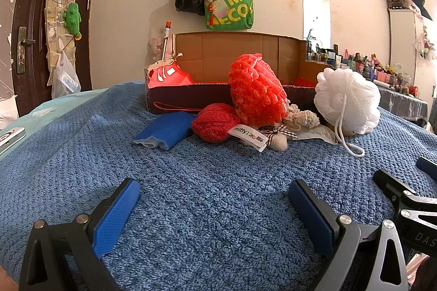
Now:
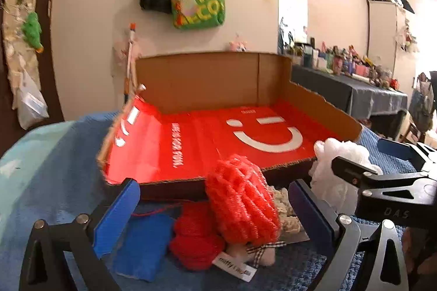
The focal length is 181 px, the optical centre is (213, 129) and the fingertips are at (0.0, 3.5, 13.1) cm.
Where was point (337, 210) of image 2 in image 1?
[340, 117]
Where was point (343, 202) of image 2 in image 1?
[344, 107]
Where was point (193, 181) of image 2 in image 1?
[218, 85]
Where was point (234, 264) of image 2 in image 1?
[247, 130]
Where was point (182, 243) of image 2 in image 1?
[202, 115]
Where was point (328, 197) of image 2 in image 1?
[331, 102]
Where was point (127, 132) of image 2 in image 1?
[165, 77]
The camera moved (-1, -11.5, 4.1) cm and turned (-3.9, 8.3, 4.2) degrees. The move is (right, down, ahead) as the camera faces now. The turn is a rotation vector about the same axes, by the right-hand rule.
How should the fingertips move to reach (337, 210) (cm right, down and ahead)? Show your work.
Match in image 1: (340, 117)
Lens distortion: too large to triangulate
Depth by eye ≈ 13.2 cm
Right of the camera ≈ 12.2 cm
Down from the camera ≈ 7.9 cm
Offset = (right, down, depth) - fingertips = (12.2, 7.9, 13.2) - (0.0, 3.5, 13.1) = (12.2, 4.4, 0.1) cm
Would the fingertips close on that exact spot? no
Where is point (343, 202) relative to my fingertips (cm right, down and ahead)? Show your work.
Match in image 1: (344, 107)
Lens distortion: too large to triangulate
Depth by eye ≈ 13.0 cm
Right of the camera ≈ 12.6 cm
Down from the camera ≈ 7.0 cm
Offset = (right, down, depth) - fingertips = (12.6, 7.0, 13.0) - (0.0, 3.5, 13.1) = (12.6, 3.5, -0.1) cm
Would the fingertips close on that exact spot? no
